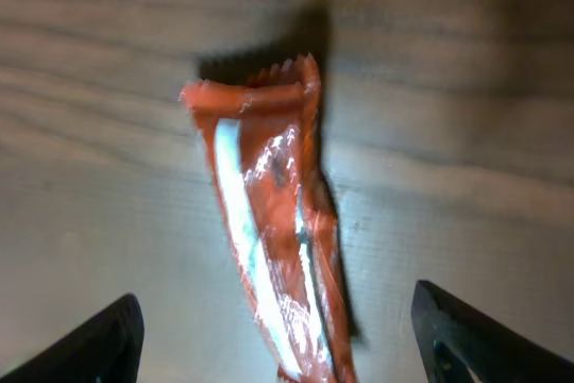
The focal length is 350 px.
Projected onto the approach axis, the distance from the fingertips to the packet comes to 4.1 cm.
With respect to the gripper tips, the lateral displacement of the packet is 0.4 cm to the left.
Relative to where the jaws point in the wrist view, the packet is 4.5 cm up.
